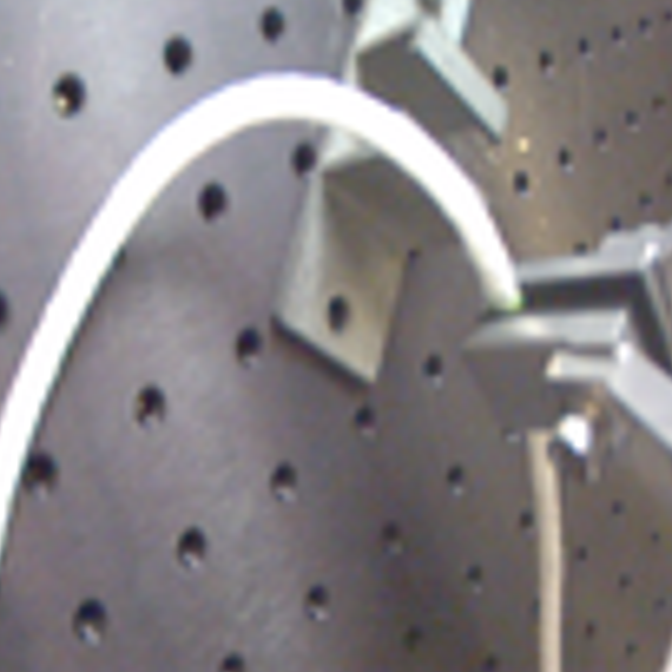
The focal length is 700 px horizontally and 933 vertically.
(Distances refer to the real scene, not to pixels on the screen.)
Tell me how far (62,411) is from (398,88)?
91 millimetres

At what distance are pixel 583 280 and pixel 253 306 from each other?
0.227 ft

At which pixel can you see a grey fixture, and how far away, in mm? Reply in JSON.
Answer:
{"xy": [352, 247], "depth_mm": 161}

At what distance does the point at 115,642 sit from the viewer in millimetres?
131

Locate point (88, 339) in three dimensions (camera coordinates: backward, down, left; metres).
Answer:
(-0.128, 0.000, 0.048)

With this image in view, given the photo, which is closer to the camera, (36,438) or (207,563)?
(36,438)

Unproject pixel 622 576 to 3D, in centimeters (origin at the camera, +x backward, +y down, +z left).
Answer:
(-24.5, 7.0, -11.0)

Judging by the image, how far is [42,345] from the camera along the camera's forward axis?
0.12m

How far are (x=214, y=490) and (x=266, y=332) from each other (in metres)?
0.03

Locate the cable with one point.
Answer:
[102, 240]

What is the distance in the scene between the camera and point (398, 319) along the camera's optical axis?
0.17m

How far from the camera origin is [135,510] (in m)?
0.13

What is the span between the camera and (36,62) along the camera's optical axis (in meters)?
0.12

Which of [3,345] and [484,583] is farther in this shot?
[484,583]

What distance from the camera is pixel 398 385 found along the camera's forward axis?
0.17m

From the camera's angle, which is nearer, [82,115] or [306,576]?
[82,115]

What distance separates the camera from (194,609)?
14.2cm

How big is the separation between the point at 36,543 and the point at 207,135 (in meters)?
0.07

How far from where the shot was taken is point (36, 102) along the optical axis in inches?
4.75
